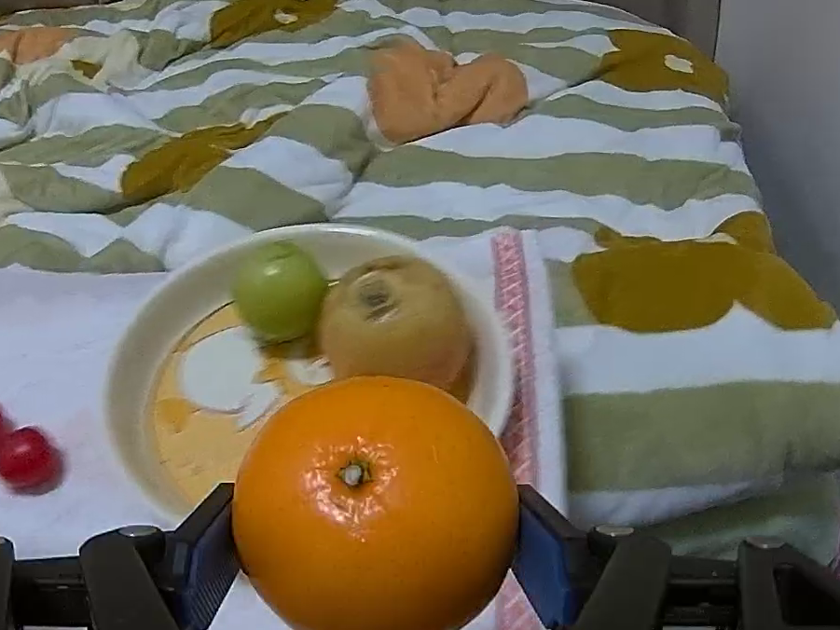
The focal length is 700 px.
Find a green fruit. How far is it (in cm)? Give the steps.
Location: (280, 287)
Edge pixels: (252, 252), (308, 333)
Size in the image = √((308 − 252)² + (333 − 252)²) = 98 px
Physical size ≈ 5.1 cm
Depth = focal length × physical size / size in the image = 700 × 5.1 / 98 = 36.4 cm
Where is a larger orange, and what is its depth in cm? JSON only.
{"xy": [373, 506], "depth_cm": 10.8}
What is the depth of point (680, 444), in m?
0.47
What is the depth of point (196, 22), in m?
1.08
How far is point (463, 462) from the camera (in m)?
0.11
